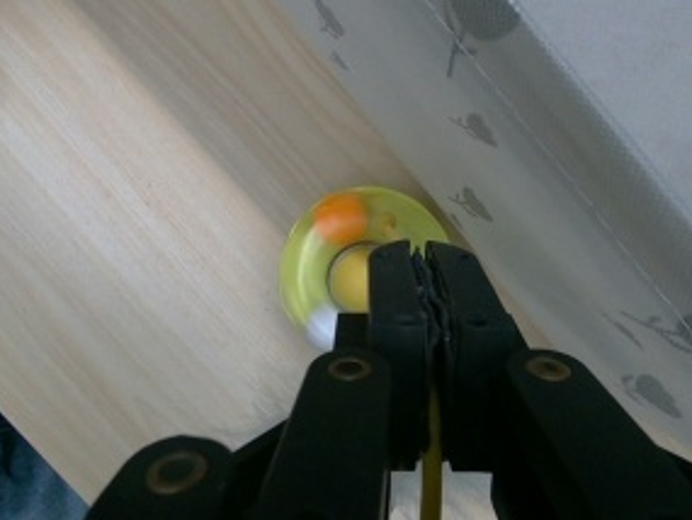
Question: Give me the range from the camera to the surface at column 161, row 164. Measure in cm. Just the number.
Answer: 30.1

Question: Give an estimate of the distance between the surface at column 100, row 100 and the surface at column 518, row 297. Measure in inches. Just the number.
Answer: 10.0

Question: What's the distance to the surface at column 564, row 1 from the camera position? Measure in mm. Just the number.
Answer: 286

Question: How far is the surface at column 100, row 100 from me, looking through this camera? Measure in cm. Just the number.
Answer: 30.0

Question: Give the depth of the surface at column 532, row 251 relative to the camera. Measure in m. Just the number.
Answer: 0.194

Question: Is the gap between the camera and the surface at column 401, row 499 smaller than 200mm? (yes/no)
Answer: no

